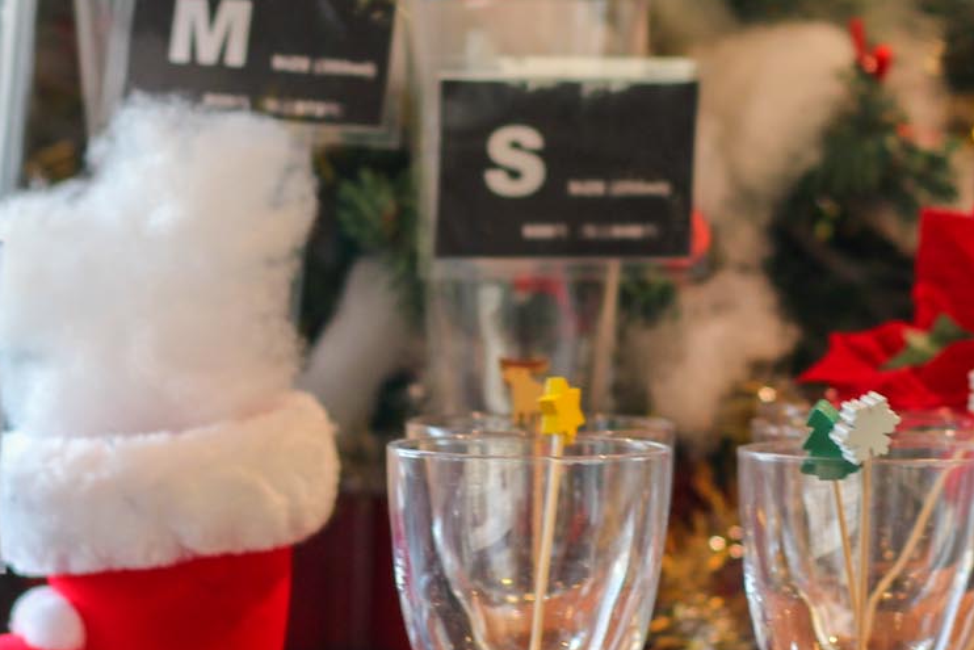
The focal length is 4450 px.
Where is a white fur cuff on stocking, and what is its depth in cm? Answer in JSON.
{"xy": [168, 493], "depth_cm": 102.3}
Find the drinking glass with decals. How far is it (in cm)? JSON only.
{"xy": [877, 598], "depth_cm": 95.7}
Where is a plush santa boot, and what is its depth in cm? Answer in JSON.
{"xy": [150, 445], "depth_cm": 102.2}
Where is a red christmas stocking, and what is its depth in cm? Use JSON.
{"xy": [142, 595], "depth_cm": 103.8}
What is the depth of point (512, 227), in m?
1.117
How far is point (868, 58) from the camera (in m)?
1.208
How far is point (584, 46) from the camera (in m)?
1.130
